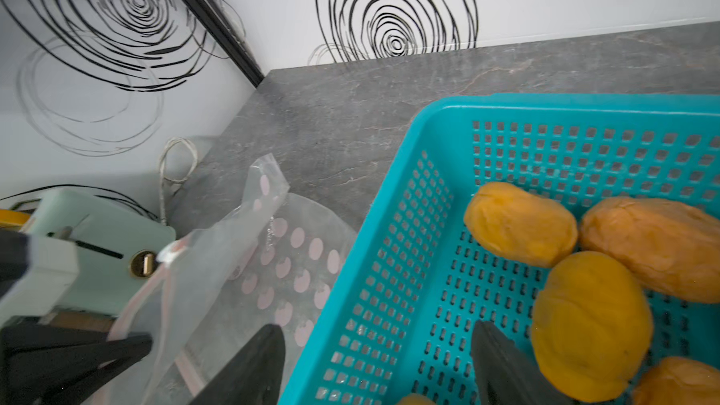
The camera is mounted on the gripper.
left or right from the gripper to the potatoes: right
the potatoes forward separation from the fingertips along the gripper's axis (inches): 1.8
